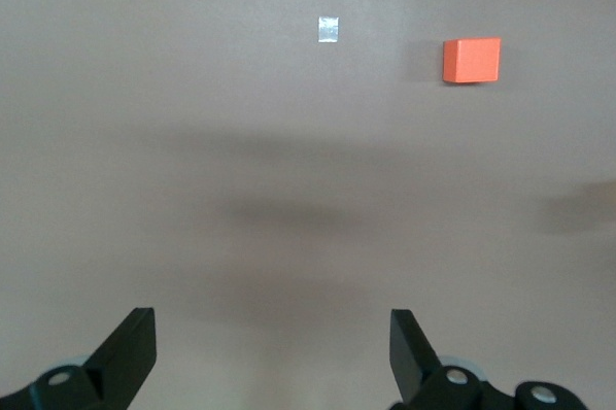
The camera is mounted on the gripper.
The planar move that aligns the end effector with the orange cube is 21 cm to the right and 16 cm up.
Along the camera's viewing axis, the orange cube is 46 cm out.
